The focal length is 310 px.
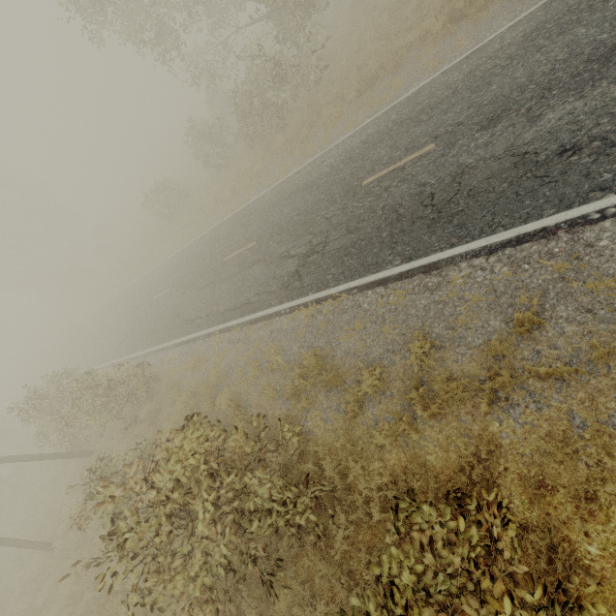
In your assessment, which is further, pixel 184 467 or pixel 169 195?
pixel 169 195

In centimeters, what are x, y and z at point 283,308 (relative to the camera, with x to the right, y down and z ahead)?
(-78, 1, 973)

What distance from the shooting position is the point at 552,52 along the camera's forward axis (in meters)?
7.09

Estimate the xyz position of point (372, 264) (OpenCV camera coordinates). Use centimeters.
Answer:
(165, -111, 797)

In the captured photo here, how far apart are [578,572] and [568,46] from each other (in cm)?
991

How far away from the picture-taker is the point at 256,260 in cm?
1216

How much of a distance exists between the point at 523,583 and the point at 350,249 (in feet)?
24.0

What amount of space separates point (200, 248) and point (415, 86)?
12481mm

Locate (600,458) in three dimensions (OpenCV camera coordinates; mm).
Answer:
(3816, 1966, 4059)

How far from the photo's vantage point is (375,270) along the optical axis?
7.83 metres

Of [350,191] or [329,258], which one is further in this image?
[350,191]

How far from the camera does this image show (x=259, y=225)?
13.5m

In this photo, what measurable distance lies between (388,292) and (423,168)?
3.59 metres

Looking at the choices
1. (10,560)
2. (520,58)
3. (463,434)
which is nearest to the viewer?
(463,434)

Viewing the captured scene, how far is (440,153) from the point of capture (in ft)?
26.3

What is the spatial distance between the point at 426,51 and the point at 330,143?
448 centimetres

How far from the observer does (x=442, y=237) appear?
22.7 ft

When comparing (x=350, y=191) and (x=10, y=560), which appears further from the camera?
(x=10, y=560)

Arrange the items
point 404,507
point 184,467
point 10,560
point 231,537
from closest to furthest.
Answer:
point 404,507 → point 231,537 → point 184,467 → point 10,560

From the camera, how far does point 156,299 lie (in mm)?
18246

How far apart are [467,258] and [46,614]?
58.0 feet

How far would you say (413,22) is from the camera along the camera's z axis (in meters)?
13.0

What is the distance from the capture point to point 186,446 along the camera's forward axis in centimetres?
520
